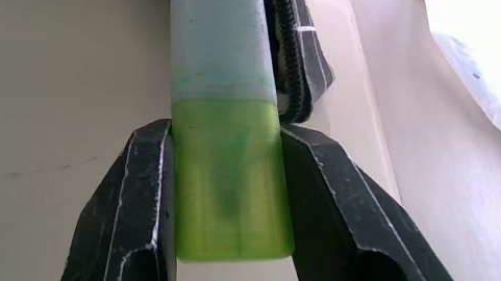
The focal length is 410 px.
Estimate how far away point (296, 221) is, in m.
0.081
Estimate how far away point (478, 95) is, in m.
0.301
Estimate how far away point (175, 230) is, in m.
0.082
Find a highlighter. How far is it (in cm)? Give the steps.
Position in the image: (220, 48)
Edge pixels: (172, 70), (272, 66)
Size in pixels = √((272 - 172)² + (70 - 66)²) = 100 px
Real size ≈ 2.4 cm
Distance = focal length · real size / size in pixels = 410 · 2.4 / 100 = 9.8 cm
